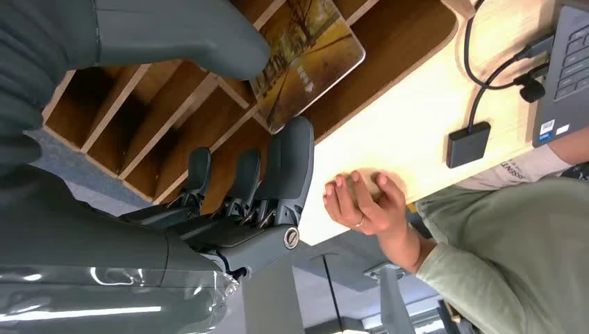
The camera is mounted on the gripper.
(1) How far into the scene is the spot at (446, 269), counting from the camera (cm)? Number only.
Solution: 52.4
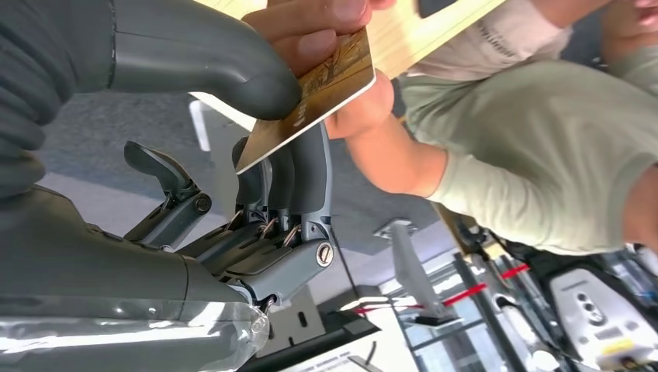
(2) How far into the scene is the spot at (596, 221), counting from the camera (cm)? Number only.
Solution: 53.8
